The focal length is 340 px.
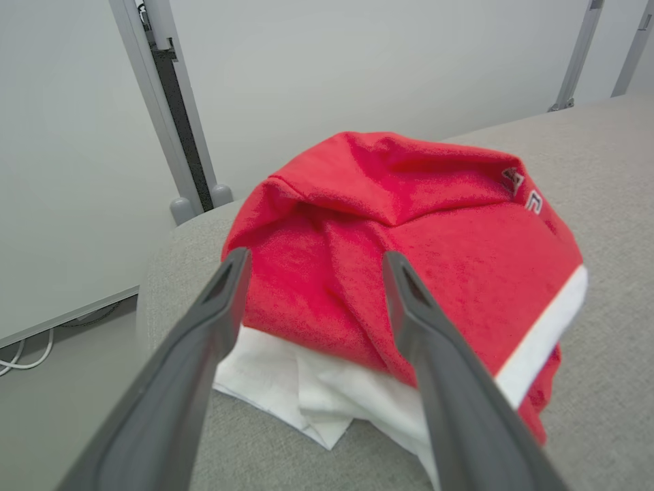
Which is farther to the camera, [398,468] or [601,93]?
[601,93]

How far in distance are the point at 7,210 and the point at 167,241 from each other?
0.342 metres

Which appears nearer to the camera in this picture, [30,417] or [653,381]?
[653,381]

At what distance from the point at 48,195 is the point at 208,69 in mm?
326

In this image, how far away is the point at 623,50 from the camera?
0.874 m

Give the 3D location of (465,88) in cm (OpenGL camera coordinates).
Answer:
(33.9, 38.3, -81.2)

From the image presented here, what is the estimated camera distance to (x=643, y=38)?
0.828 m

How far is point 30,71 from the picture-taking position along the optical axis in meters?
0.418

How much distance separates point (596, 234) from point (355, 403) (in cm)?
26.2

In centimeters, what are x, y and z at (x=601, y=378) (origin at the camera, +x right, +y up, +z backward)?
(16.1, -7.8, -19.2)

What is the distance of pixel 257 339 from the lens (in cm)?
21.1

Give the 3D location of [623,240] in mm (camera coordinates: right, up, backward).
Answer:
(249, 4, -276)

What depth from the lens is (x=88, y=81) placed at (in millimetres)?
458

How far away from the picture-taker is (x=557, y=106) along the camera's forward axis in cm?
102.7

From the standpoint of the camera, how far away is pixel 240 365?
0.666 feet

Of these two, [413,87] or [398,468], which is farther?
[413,87]

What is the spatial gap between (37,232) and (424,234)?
644 millimetres

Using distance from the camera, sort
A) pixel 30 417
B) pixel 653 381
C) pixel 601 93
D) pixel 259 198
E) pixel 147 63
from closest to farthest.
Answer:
pixel 259 198 < pixel 653 381 < pixel 147 63 < pixel 30 417 < pixel 601 93

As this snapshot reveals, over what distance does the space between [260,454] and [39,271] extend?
23.97 inches

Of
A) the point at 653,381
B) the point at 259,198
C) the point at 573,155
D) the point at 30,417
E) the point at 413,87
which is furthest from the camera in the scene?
the point at 413,87

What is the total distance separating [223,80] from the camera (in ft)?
1.809

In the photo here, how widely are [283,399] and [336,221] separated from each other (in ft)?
0.366

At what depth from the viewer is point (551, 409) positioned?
0.598 ft
